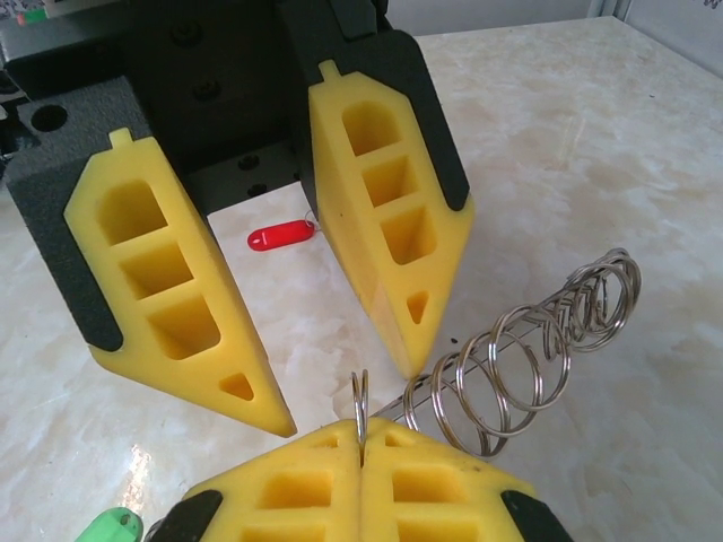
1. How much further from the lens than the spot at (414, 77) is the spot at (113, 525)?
96 mm
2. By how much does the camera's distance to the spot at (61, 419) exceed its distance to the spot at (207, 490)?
167 mm
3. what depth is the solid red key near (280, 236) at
317 mm
